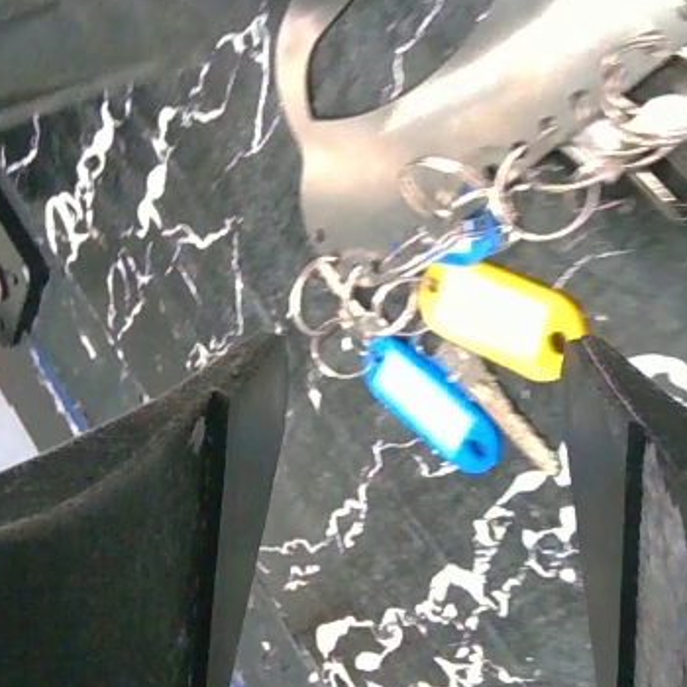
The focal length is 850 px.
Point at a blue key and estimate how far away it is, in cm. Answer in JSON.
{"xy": [432, 405], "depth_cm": 23.3}
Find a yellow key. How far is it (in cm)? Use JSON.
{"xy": [495, 317], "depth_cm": 21.3}
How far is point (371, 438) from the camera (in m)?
0.26
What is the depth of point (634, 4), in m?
0.17
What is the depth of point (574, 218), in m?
0.19
